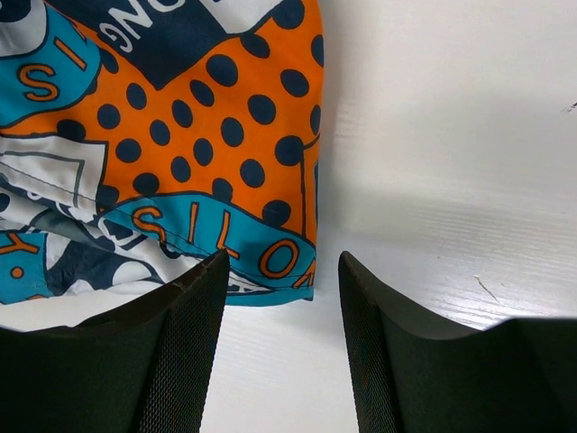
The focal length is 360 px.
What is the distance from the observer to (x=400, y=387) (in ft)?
0.200

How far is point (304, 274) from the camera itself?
0.171 meters

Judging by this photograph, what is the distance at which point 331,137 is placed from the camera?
0.593 feet

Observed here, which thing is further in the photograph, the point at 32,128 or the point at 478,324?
the point at 478,324

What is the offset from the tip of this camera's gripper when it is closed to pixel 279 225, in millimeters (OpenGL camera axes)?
(-2, 14, -12)

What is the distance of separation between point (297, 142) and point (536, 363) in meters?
0.130

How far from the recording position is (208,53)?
14.9cm

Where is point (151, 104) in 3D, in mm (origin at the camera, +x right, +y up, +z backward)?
(-68, 52, -165)

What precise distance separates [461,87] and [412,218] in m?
0.067

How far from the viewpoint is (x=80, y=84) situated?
0.556 ft

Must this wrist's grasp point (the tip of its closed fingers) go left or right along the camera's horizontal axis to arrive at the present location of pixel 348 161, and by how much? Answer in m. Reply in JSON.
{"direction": "right", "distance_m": 0.032}

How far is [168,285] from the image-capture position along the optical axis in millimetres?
104

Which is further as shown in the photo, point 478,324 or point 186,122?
point 478,324

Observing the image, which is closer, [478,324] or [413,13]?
[413,13]

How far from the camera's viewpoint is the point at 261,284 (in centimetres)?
17.0

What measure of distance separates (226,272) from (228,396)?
0.129 metres

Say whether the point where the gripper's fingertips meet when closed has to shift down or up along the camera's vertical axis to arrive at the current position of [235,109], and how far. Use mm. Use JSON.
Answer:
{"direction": "up", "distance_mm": 64}

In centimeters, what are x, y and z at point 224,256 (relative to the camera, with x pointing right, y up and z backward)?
(-2.9, -1.7, -14.3)

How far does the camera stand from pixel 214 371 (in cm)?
22.7

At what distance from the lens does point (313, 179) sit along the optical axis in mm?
161

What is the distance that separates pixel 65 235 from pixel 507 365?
193 mm

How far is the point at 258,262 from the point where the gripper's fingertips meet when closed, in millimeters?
21

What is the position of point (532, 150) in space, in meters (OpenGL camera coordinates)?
(0.112, 0.030, -0.166)

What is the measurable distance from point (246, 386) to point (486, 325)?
0.148 meters

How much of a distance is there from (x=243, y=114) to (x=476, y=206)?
0.121m
